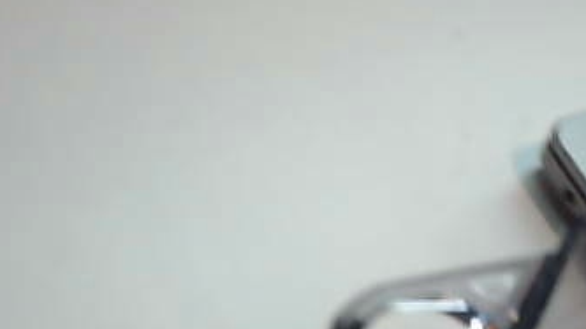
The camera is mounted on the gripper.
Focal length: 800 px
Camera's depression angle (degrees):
54
